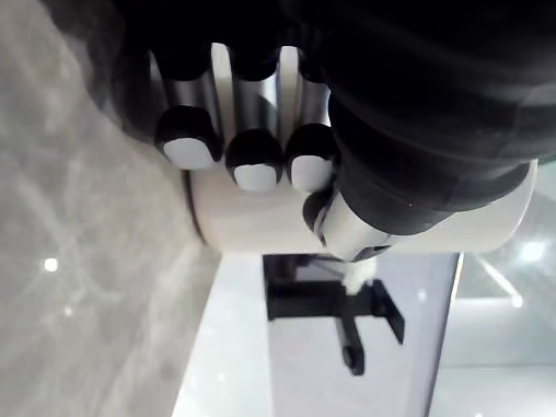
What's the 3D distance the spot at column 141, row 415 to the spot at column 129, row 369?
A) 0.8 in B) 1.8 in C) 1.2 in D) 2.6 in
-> A
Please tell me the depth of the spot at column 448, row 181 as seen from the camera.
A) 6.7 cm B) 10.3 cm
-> A
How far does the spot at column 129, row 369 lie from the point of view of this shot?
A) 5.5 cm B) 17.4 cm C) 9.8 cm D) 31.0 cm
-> C
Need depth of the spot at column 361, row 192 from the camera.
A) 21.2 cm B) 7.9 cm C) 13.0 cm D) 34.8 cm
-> B
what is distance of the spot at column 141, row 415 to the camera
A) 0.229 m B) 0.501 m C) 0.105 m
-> C
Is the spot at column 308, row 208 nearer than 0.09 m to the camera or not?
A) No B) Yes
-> A
